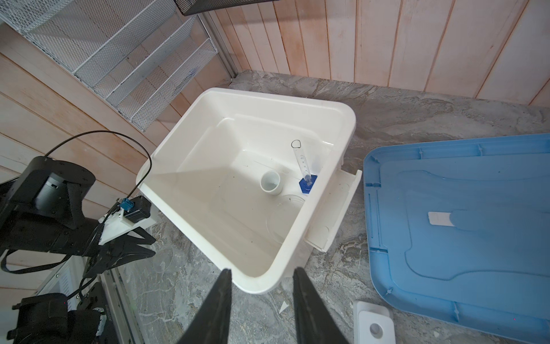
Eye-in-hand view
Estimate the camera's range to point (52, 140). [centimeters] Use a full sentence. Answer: Measured from the camera, point (52, 140) is 50.8 centimetres away.
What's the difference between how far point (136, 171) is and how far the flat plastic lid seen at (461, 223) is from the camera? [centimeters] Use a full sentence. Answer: With the flat plastic lid seen at (461, 223) set to zero depth, point (136, 171) sits at 40.9 centimetres.
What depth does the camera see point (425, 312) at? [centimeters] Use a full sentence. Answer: From where the picture was taken, point (425, 312) is about 24.4 centimetres away.
